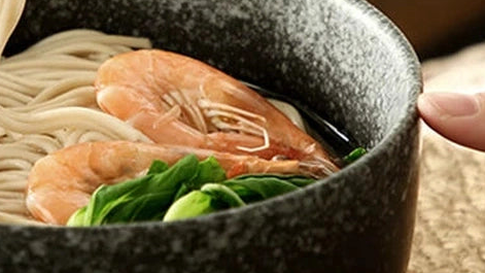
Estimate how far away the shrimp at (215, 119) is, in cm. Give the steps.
Opposite edges: (95, 95), (331, 160)
Real size: about 6.6 cm
Size in the image = sqrt((331 - 95)^2 + (160 - 95)^2) = 245 px
Focal length: about 3440 px
Depth = focal length * real size / size in the image = 3440 * 6.6 / 245 = 92.7 cm
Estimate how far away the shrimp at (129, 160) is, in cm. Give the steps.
Opposite edges: (31, 219), (318, 165)
Real size: about 7.5 cm
Size in the image = sqrt((318 - 31)^2 + (219 - 165)^2) = 292 px
Depth = focal length * real size / size in the image = 3440 * 7.5 / 292 = 88.4 cm
